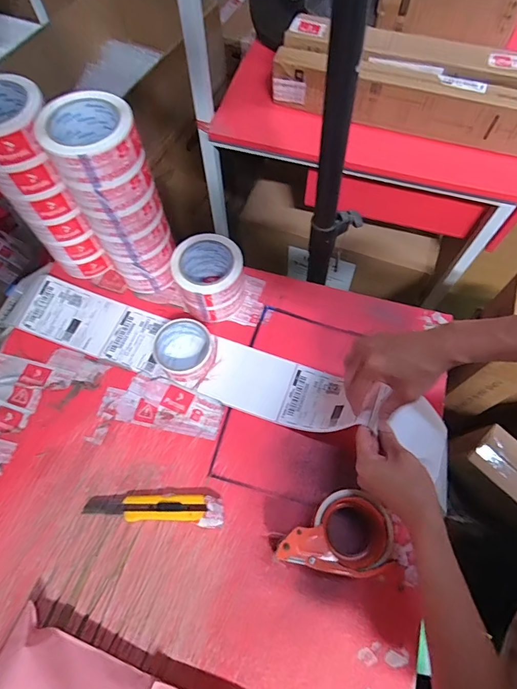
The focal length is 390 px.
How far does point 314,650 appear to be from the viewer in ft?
1.54

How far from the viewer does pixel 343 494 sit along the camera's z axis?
19.42 inches

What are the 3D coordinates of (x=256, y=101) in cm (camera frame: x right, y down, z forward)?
(-0.3, -55.7, 88.7)

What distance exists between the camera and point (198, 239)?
23.31 inches

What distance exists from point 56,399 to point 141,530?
239 mm

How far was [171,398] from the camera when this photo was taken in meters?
0.60

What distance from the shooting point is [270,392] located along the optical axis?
1.977ft

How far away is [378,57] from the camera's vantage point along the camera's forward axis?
2.509 feet

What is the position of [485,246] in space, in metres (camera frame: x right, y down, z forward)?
(0.559, -0.242, 0.941)

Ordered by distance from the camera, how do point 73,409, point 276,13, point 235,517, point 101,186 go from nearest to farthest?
point 101,186, point 235,517, point 73,409, point 276,13

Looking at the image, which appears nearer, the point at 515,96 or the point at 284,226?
the point at 515,96

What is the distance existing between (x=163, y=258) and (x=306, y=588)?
20.06 inches

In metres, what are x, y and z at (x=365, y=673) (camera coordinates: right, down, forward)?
(0.126, 0.387, 0.458)

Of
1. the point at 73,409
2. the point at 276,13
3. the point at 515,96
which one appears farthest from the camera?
the point at 276,13

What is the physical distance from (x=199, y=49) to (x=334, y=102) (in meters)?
0.47

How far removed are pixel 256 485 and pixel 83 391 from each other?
302 mm

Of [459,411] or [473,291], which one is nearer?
[459,411]

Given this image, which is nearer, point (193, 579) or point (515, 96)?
point (193, 579)

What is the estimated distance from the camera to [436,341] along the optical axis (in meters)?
0.42

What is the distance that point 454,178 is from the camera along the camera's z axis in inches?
30.63

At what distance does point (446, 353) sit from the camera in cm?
41.8

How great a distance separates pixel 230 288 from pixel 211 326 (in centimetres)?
8.3

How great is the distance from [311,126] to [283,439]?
0.67 metres
